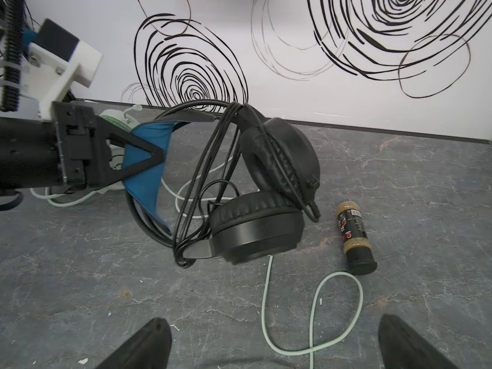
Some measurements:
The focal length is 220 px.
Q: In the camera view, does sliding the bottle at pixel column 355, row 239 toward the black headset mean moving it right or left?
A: left
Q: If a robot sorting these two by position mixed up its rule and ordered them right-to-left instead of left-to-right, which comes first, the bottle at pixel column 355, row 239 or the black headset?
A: the bottle
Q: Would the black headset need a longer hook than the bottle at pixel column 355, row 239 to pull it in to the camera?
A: no
